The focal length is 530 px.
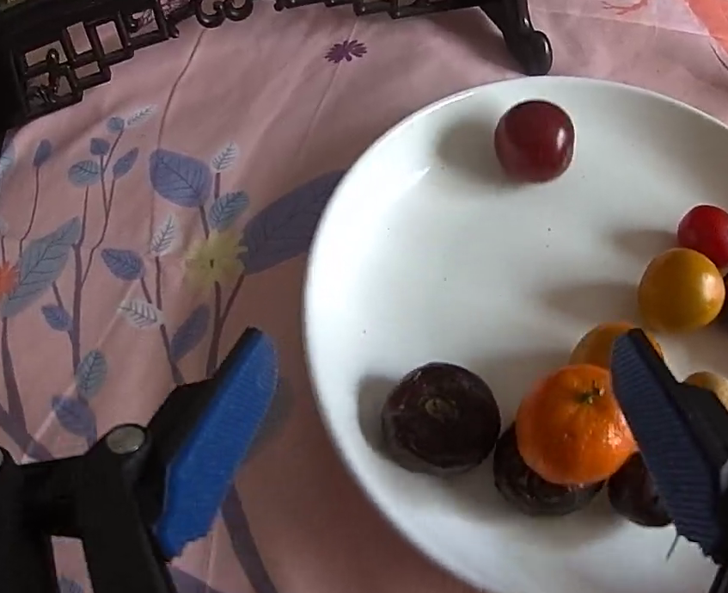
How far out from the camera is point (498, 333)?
21.5 centimetres

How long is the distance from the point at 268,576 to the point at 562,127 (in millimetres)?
228

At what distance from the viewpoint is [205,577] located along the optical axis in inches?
6.93

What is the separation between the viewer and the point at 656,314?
0.19m

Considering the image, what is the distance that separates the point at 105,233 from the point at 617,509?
0.26 m

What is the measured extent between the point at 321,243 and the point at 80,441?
0.14m

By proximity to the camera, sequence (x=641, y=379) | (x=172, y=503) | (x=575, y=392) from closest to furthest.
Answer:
(x=172, y=503) → (x=641, y=379) → (x=575, y=392)

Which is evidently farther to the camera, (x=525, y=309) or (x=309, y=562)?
(x=525, y=309)

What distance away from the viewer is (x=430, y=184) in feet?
0.78

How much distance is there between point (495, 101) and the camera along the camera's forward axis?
24.4cm

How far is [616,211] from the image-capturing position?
0.24 metres

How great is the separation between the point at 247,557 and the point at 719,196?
279 mm

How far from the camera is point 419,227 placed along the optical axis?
0.767ft

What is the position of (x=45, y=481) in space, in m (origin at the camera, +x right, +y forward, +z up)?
(-0.057, 0.078, -0.035)

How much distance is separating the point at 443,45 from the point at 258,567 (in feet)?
1.04

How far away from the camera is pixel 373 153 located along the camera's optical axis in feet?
0.74

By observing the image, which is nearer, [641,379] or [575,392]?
[641,379]

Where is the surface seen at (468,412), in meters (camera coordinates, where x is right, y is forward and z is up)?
(0.035, 0.176, -0.040)

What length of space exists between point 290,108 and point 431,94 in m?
0.09

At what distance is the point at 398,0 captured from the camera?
1.053 ft

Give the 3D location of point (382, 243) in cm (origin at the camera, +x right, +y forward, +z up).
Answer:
(0.8, 22.4, 2.2)

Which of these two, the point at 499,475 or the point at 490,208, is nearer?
the point at 499,475

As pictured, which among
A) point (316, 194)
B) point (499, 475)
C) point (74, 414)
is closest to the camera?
point (499, 475)
